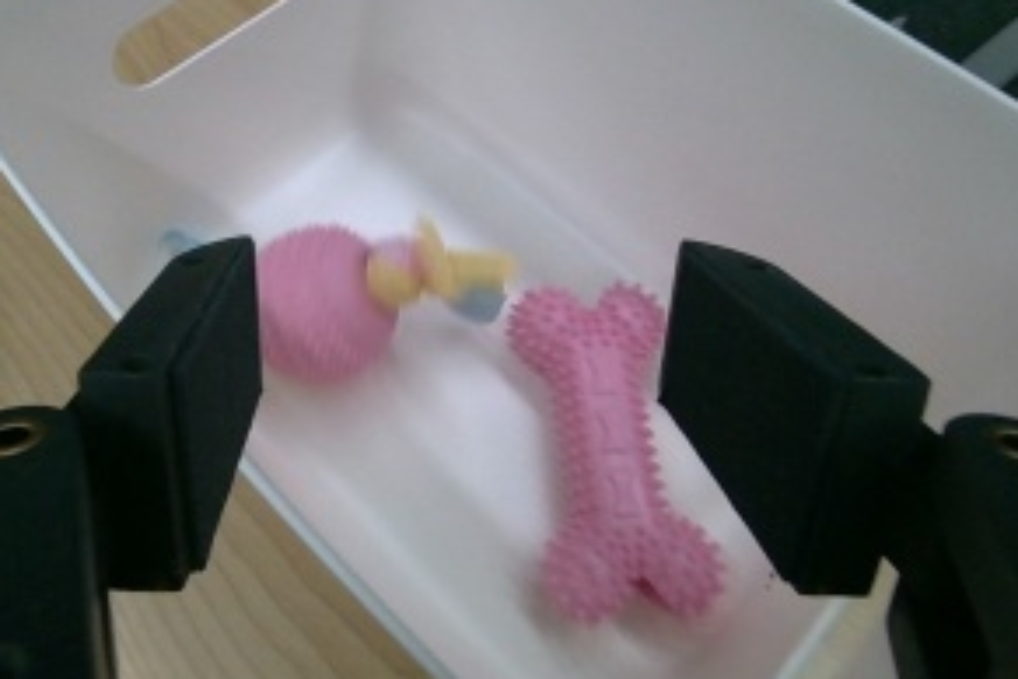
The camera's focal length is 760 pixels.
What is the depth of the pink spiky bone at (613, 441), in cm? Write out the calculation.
True span ≈ 9.4 cm
Endpoints: (595, 308), (635, 592)
Apparent span = √((635 − 595)² + (592 − 308)²) = 287 px
Distance from the camera = focal length × true span / apparent span = 760 × 9.4 / 287 = 24.9 cm
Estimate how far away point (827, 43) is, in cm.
19.8
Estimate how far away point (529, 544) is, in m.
0.27
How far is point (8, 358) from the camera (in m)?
0.31
